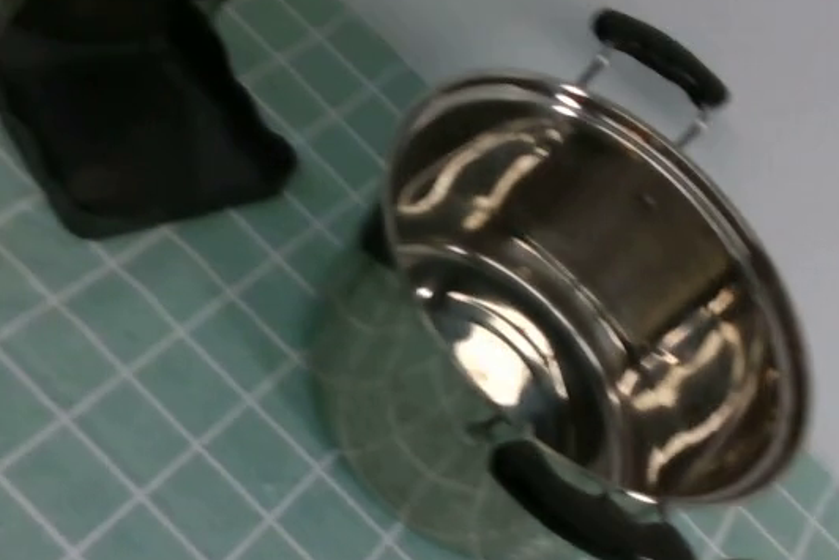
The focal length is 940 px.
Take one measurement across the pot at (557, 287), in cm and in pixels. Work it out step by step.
Real size ~ 24.3 cm
Edges: (316, 375), (747, 229)
Size in the image = sqrt((747 - 316)**2 + (375 - 229)**2) = 455 px
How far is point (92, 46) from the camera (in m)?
0.53
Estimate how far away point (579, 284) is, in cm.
56.5
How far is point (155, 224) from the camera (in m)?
0.50
